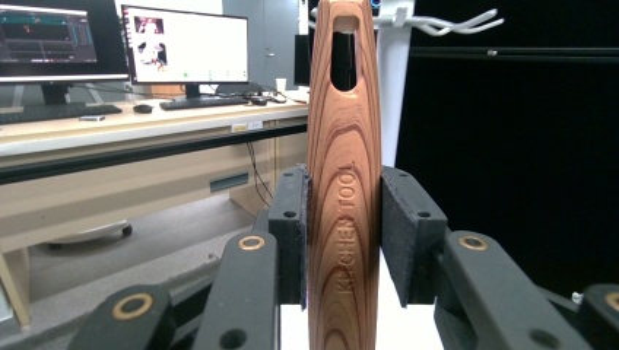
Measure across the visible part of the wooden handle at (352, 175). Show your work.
Real size ≈ 2.1 cm
Edges: (311, 175), (378, 175)
Size in the image = 378 - 311 = 67 px
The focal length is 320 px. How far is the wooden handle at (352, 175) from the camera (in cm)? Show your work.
Depth = focal length × real size / size in the image = 320 × 2.1 / 67 = 10.0 cm
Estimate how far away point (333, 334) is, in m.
0.10
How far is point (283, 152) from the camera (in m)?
1.69
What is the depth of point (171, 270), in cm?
146.9
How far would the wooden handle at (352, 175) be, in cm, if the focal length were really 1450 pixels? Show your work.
Depth = focal length × real size / size in the image = 1450 × 2.1 / 67 = 45.4 cm
